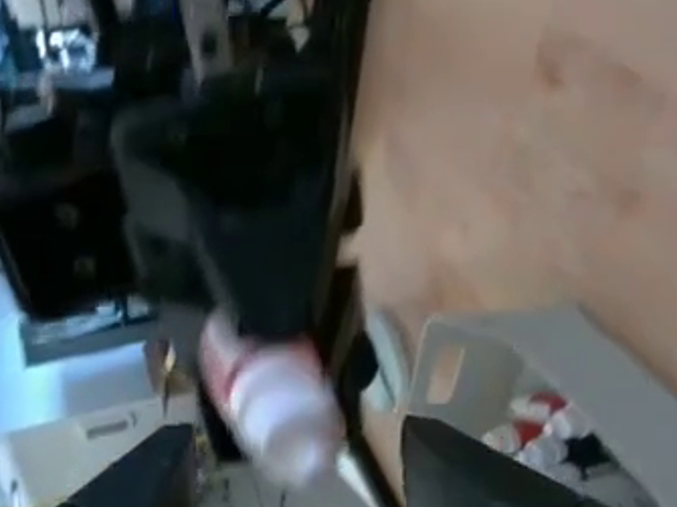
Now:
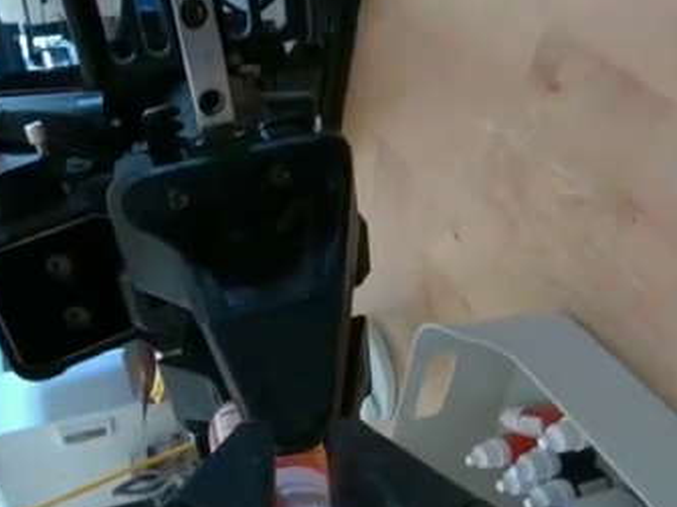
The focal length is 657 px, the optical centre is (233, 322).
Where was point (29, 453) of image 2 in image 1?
[52, 447]
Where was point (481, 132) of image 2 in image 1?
[488, 126]
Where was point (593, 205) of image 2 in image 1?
[596, 196]
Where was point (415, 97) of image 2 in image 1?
[423, 93]
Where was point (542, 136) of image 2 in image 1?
[546, 130]
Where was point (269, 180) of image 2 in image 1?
moved
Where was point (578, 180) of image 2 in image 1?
[582, 173]
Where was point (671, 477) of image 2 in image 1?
[671, 461]
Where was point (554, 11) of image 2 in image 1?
[556, 7]
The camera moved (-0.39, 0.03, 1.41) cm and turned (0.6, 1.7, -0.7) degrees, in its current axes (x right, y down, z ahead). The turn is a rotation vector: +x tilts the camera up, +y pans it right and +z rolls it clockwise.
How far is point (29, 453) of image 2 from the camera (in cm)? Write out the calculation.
Same point in image 1: (52, 447)
Lens distortion: small
Corrected for the turn = (52, 447) rotated by (-0.6, -1.7, 0.7) degrees = (29, 453)
Shift in x = 29 - 29 = 0 px, too small to triangulate
Depth ~ 464.5 cm
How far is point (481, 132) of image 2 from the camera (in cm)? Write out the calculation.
Same point in image 1: (488, 126)
Lens distortion: small
Corrected for the turn = (488, 126) rotated by (-0.6, -1.7, 0.7) degrees = (467, 139)
Shift in x = 467 - 481 = -14 px
Pixels from centre = 467 - 233 = 234 px
Depth = (focal length * move right - pixels from centre * move ahead) / shift = (657 * (-0.39) - 234 * 1.41) / (-14) = (-256.23 - 329.94) / (-14) = -586.17 / (-14) = 41.9 cm
